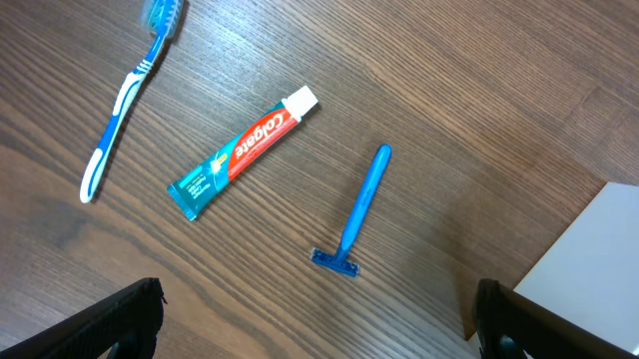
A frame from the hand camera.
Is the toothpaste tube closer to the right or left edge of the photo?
left
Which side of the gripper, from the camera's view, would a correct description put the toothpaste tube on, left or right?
left
